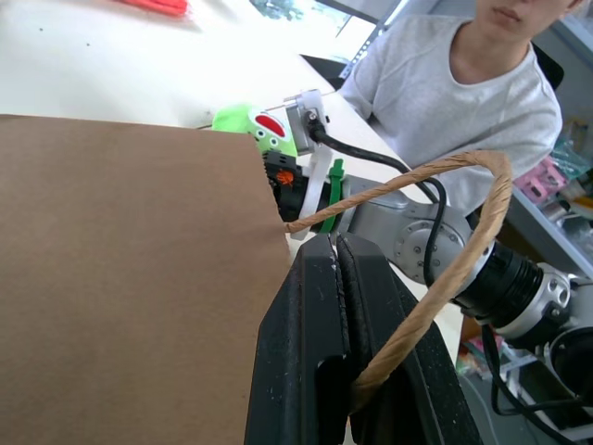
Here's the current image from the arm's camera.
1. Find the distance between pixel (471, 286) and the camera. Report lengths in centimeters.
approximately 28.1 cm
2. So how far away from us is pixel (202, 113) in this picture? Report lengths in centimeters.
approximately 39.8 cm
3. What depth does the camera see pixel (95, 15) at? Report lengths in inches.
approximately 15.2 in
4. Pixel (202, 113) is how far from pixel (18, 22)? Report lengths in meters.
approximately 0.172 m
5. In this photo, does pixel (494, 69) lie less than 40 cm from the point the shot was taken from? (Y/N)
N
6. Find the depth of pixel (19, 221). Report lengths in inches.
approximately 5.2 in
